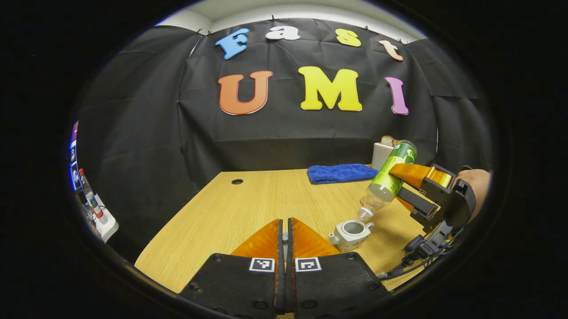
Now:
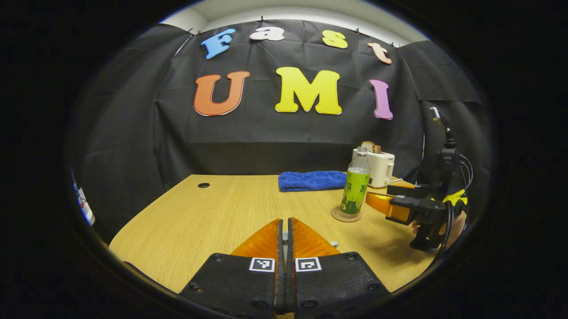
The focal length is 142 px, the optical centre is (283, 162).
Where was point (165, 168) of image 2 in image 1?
[194, 167]
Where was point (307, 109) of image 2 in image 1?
[330, 106]
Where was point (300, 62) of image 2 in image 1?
[319, 61]
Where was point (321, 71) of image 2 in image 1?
[341, 70]
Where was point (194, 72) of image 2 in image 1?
[215, 73]
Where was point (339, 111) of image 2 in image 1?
[360, 108]
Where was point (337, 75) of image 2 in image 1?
[356, 74]
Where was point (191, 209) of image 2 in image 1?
[232, 204]
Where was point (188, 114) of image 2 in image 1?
[215, 114]
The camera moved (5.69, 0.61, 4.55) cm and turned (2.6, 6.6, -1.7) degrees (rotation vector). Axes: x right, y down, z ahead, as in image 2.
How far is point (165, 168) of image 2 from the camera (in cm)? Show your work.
In image 1: (194, 167)
Lens distortion: too large to triangulate
Depth by eye ≈ 58.5 cm
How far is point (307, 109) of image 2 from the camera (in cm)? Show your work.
In image 1: (330, 106)
Lens distortion: too large to triangulate
Depth by eye ≈ 61.8 cm
